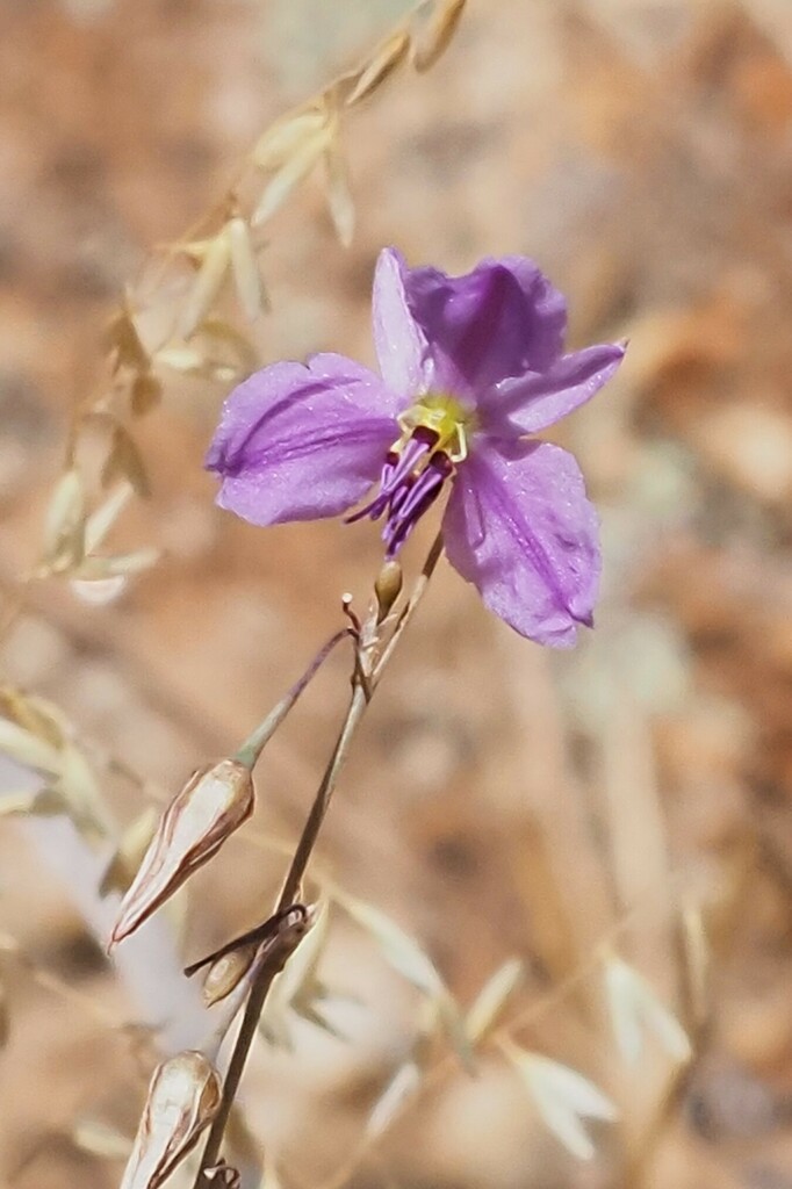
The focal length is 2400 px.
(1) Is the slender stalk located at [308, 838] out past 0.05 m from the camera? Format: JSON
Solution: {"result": true}
